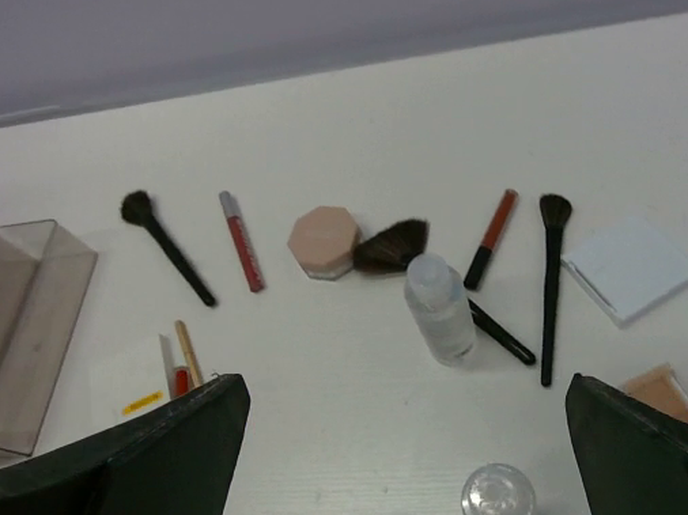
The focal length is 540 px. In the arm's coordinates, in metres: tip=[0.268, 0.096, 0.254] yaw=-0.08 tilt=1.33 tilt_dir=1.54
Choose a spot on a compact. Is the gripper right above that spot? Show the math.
Compact: pixel (328, 241)
Going straight down, the gripper lands at: (471, 478)
Error right in the image ~ -0.123 m
Error up in the image ~ 0.222 m
Image right, in the arm's axes = (cos(yaw), sin(yaw)) = (cos(-0.08), sin(-0.08)) = (0.997, -0.080)
Image up, in the arm's axes = (-sin(yaw), cos(yaw)) = (0.080, 0.997)
Move = error right * image right + error up * image up = -0.123 * (0.997, -0.080) + 0.222 * (0.080, 0.997) = (-0.105, 0.231) m
Target = tip + move = (0.268, 0.096) + (-0.105, 0.231) = (0.163, 0.327) m
Length of the move = sqrt((-0.105)**2 + 0.231**2) = 0.254 m
Lined up (within 0.02 m)? 0.254 >= 0.02, so no
